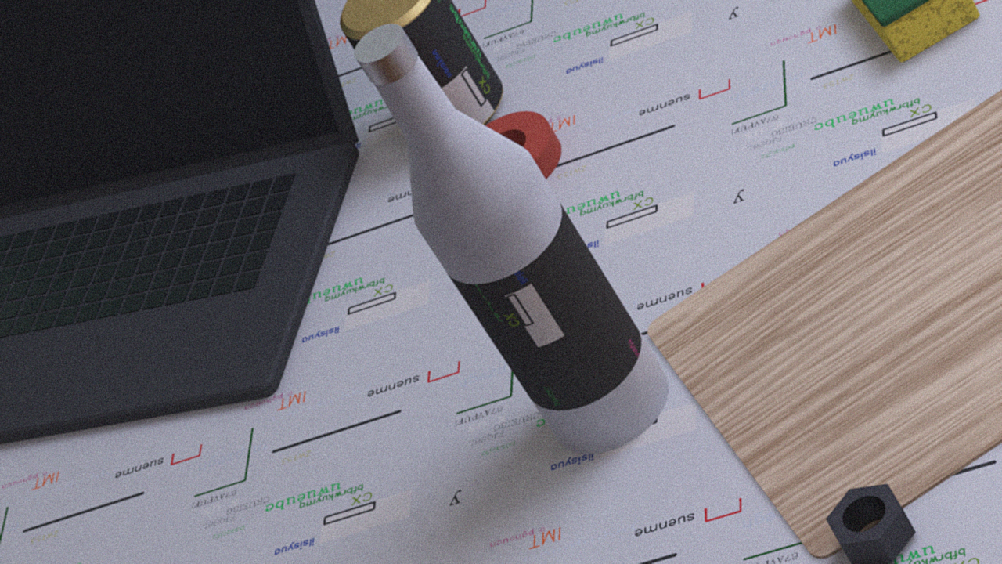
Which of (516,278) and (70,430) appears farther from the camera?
(70,430)

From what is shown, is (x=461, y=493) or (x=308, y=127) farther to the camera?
(x=308, y=127)

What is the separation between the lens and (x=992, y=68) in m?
1.819

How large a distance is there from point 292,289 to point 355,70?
0.240 metres

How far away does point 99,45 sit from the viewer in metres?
2.116

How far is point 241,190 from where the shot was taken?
6.819 feet

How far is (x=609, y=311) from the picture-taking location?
1693mm

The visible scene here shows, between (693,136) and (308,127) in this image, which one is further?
(308,127)

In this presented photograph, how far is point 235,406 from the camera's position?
192.9cm

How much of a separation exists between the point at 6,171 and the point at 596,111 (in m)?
0.480

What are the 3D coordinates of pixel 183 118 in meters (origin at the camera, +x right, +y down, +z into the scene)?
(-0.228, -0.117, 2.107)

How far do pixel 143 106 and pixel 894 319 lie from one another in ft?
2.159

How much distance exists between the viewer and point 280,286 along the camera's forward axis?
6.490 feet

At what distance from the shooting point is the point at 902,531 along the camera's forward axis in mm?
1567

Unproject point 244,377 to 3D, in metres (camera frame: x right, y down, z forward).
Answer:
(-0.168, 0.062, 1.926)

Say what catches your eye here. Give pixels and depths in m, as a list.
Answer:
- laptop (160,203): 2.115 m

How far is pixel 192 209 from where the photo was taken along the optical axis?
2090 mm

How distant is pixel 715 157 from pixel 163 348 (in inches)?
15.79
